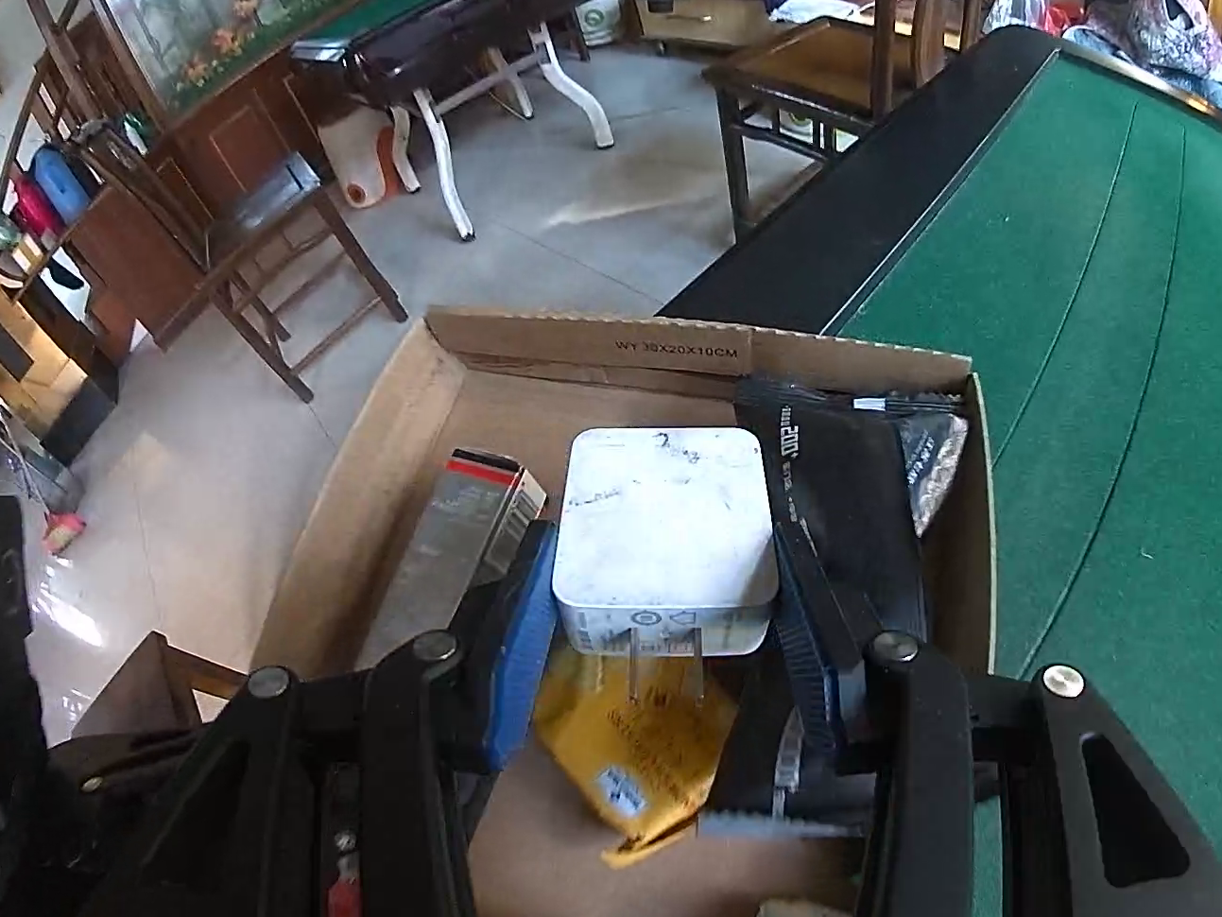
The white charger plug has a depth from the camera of 4 inches.
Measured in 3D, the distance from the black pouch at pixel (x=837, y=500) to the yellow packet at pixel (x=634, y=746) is 3 inches.
